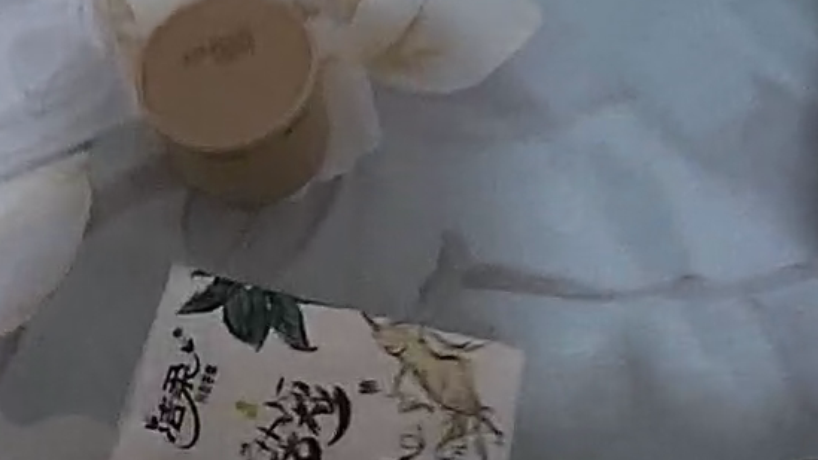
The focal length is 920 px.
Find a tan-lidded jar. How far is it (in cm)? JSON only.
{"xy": [231, 96], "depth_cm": 16.2}
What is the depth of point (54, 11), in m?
0.19
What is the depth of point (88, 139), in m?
0.18
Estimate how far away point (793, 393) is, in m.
0.15
